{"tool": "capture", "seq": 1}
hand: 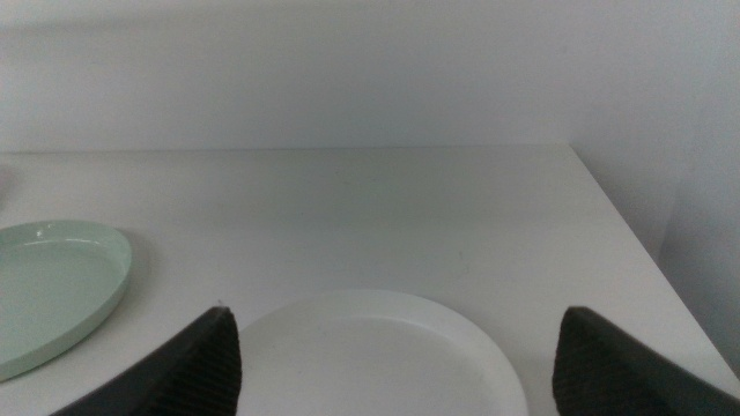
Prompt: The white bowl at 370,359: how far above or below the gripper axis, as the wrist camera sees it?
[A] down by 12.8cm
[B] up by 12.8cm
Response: [A]

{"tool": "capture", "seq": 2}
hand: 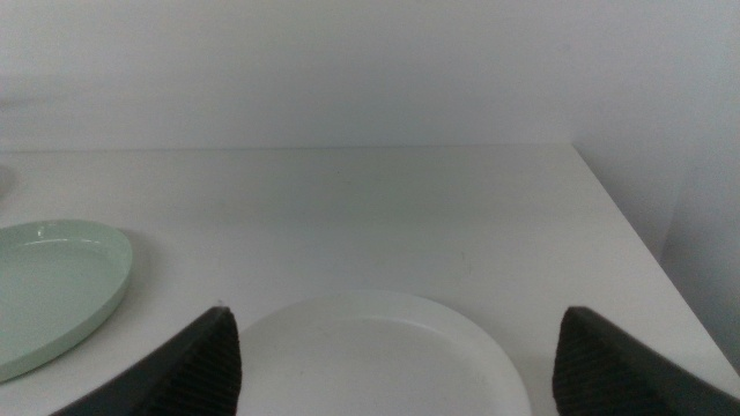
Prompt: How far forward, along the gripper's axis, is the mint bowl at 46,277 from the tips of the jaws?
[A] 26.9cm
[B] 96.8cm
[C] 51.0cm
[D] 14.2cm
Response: [A]

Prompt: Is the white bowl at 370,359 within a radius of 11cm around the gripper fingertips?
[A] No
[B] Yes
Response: [A]

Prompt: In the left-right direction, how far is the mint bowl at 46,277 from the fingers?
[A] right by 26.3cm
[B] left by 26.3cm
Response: [B]

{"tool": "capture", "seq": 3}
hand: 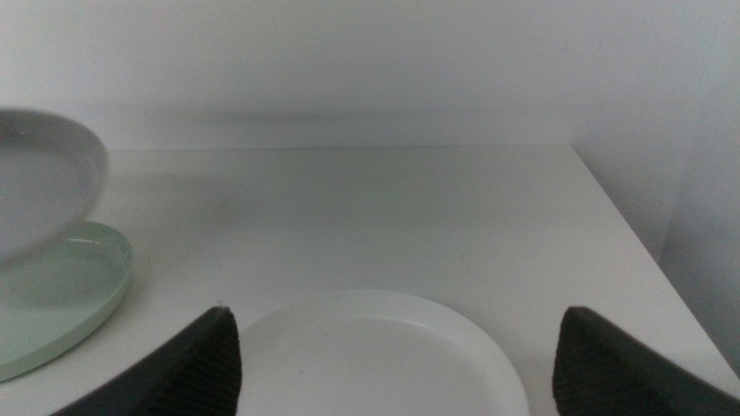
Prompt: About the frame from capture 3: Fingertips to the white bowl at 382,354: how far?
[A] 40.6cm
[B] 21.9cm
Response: [B]

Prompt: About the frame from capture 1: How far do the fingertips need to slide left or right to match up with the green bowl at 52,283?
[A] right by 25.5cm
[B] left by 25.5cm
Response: [B]

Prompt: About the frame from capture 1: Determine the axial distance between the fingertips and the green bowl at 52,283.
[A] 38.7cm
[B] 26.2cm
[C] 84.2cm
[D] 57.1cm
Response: [B]

